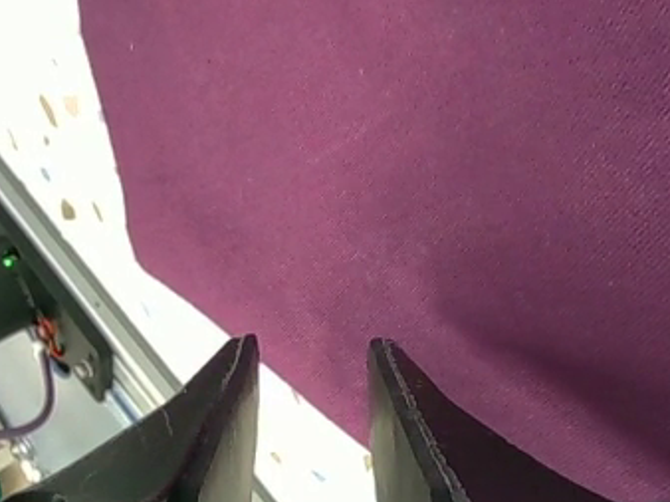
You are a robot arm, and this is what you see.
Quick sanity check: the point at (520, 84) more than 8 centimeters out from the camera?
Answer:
Yes
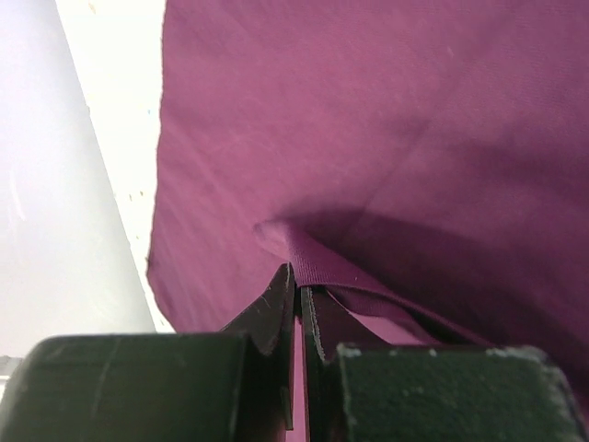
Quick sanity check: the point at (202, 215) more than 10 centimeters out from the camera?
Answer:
Yes
